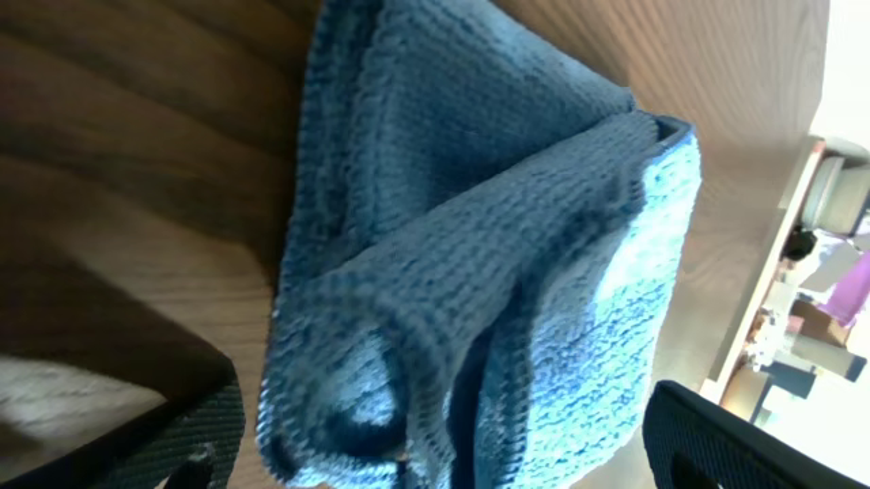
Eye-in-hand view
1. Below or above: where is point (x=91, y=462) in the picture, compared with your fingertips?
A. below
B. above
A
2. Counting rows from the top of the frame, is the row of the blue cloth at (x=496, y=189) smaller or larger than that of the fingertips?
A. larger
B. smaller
B
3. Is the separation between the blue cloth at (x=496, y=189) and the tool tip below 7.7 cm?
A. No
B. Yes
B
